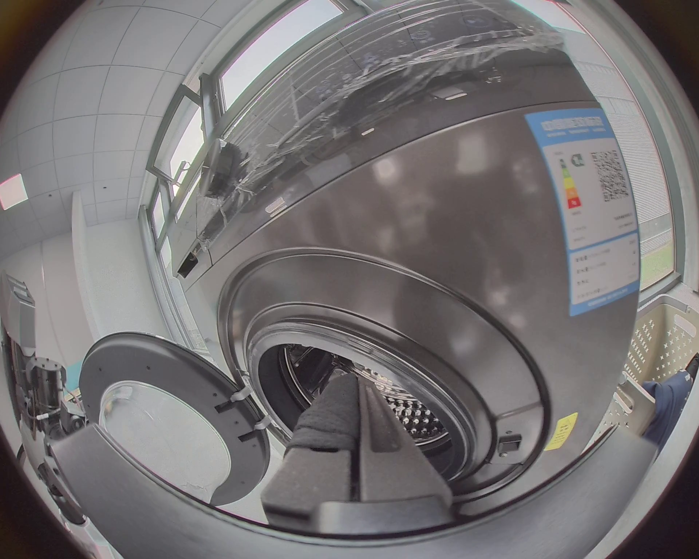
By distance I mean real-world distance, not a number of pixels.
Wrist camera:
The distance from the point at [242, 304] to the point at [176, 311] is 368.7 centimetres.
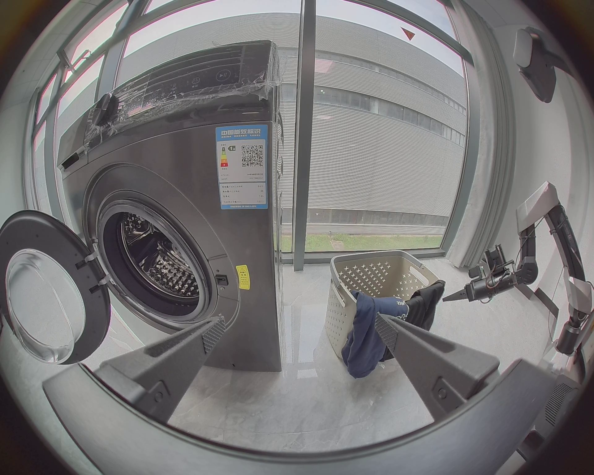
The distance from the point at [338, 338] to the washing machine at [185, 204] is 60.7 centimetres.
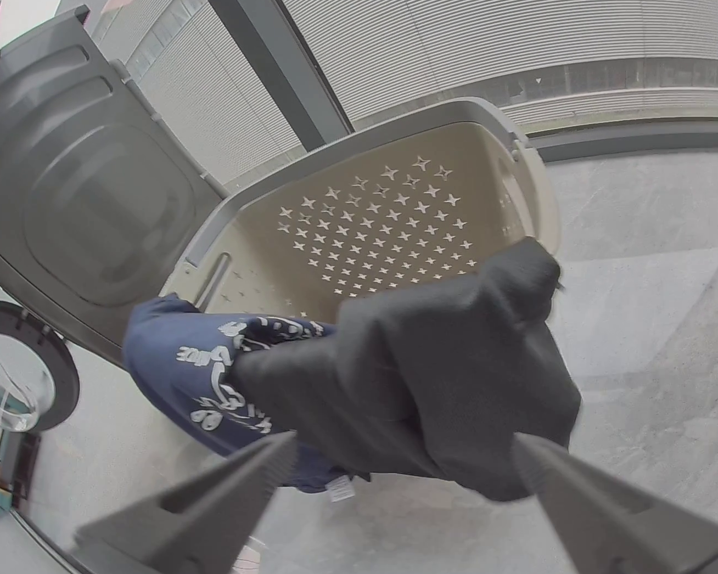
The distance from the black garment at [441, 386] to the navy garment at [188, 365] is 18.2 centimetres.
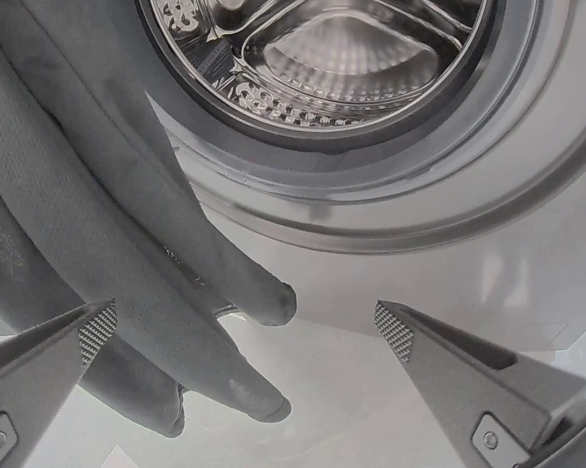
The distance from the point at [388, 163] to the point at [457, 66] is 9.3 centimetres.
